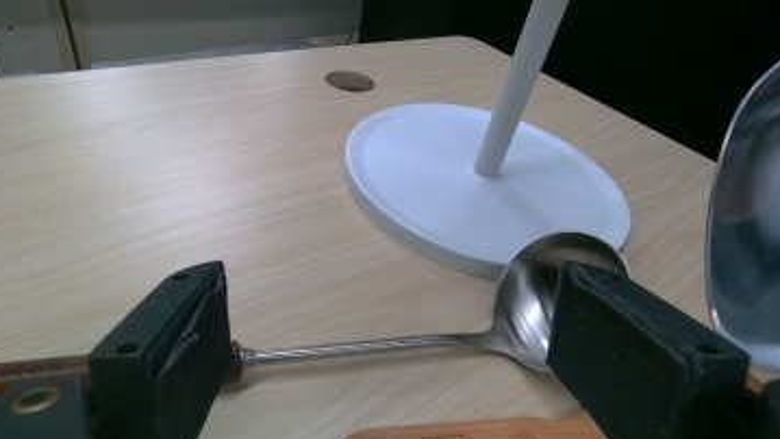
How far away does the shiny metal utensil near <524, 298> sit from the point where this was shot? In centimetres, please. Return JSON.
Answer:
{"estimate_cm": 23.3}
